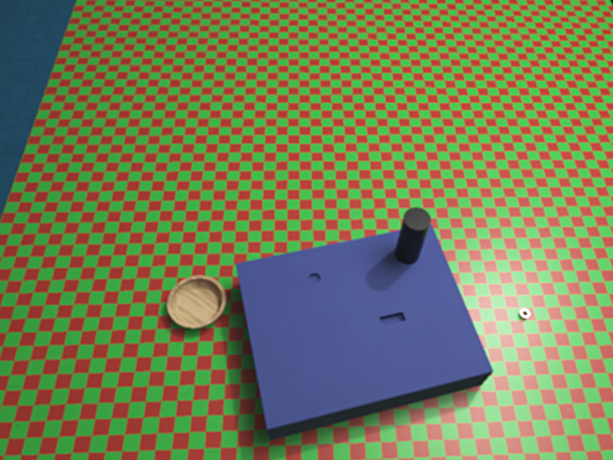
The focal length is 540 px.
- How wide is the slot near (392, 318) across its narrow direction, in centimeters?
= 0.9
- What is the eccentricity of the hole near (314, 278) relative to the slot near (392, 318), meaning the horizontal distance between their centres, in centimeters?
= 8.9
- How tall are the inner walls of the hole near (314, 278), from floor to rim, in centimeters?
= 0.4
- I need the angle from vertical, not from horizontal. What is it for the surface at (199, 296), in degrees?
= 90
